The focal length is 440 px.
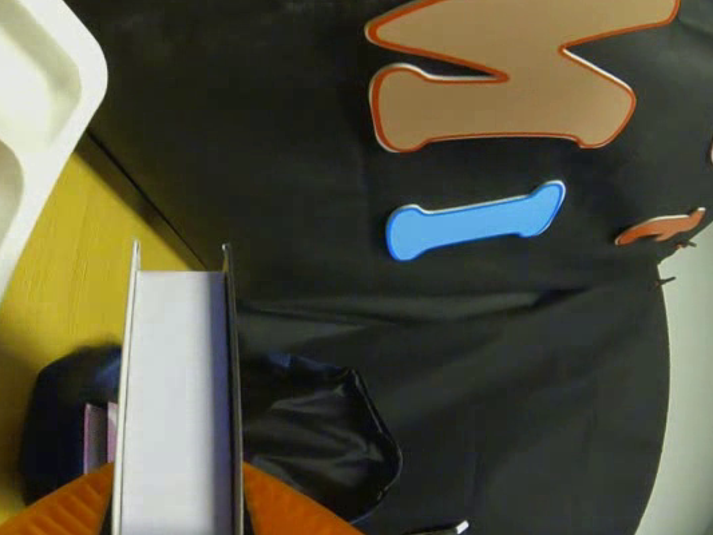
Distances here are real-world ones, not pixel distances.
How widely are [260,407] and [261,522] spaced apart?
1.041 ft

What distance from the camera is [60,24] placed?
14.4 centimetres

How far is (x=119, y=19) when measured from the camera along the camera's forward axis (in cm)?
22.9

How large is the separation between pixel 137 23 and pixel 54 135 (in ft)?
0.520

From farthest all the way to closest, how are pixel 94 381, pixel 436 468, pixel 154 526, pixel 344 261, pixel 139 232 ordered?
pixel 436 468, pixel 344 261, pixel 139 232, pixel 94 381, pixel 154 526

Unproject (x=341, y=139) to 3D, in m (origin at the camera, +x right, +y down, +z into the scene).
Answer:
(-0.008, -0.142, 0.413)

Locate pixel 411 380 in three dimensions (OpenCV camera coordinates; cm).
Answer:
(16.6, 33.9, 114.1)

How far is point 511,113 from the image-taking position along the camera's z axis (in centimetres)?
38.2

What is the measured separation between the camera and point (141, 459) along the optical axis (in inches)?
3.65

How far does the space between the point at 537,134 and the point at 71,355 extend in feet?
1.783

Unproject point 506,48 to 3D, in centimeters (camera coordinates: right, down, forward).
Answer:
(14.1, -19.0, 29.3)

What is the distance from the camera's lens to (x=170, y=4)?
0.229 meters

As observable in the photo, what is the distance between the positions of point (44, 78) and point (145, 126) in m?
0.214

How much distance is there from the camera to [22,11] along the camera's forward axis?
12.0cm

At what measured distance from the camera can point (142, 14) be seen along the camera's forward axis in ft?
0.754

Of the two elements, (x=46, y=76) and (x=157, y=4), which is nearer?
(x=46, y=76)

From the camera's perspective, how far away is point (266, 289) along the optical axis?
0.746 meters

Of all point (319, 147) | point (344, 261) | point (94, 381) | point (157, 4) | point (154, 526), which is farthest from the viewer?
point (344, 261)

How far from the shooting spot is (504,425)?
3.753ft

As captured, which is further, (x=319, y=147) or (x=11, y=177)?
(x=319, y=147)

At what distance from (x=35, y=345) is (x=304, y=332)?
723 millimetres

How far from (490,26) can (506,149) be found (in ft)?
0.660

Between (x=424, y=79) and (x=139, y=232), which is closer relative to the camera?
(x=424, y=79)
